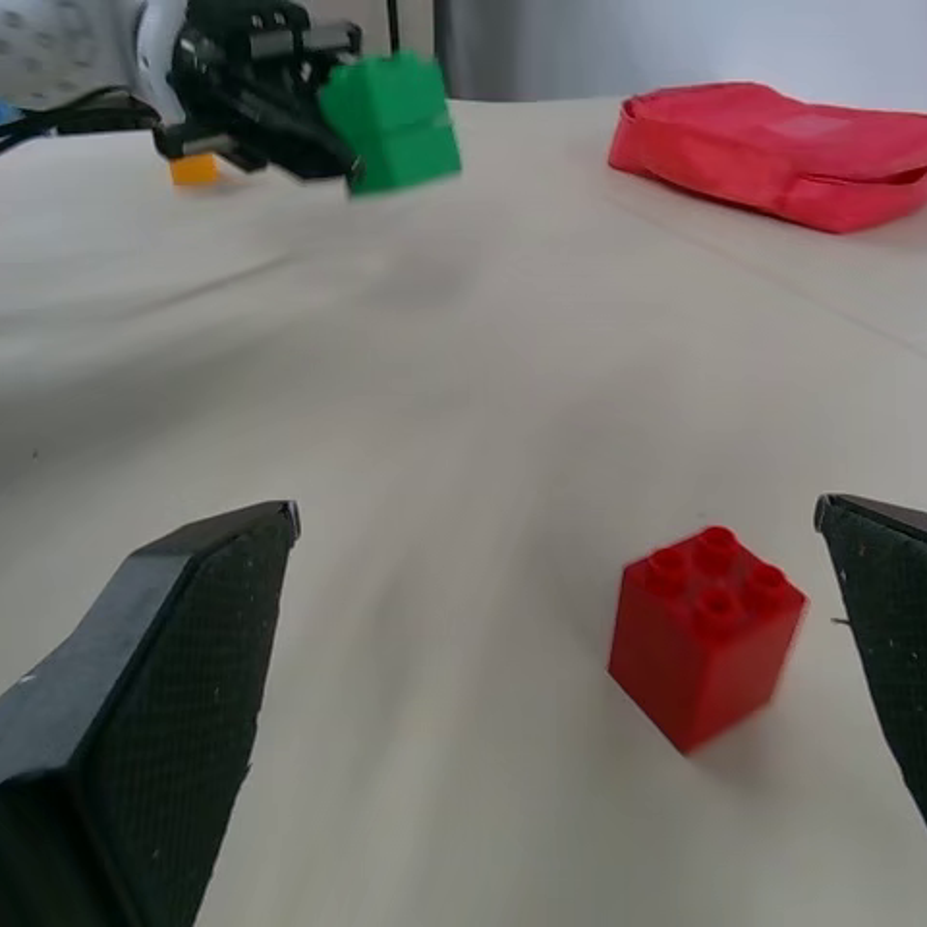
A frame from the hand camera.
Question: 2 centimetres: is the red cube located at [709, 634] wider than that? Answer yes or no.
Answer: Yes

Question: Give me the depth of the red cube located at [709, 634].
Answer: Approximately 6.3 inches.

